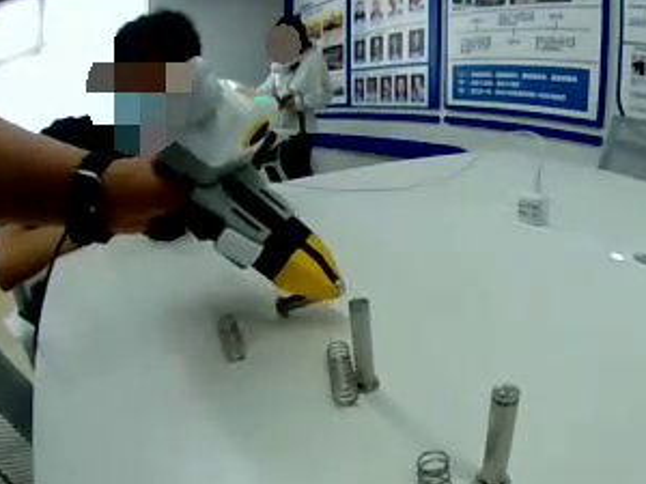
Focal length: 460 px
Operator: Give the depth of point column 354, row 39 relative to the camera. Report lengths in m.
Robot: Looks like 3.64m.
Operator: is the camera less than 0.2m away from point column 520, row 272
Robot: No.
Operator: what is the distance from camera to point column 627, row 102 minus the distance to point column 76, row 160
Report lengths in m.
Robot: by 1.49m
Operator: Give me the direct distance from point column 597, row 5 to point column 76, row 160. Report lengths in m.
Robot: About 2.42m apart.
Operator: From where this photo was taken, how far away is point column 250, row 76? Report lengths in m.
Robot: Around 4.54m.
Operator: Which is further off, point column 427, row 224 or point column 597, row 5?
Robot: Point column 597, row 5 is the farther one.
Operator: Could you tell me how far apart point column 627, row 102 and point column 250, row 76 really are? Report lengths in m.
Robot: Just about 3.66m.
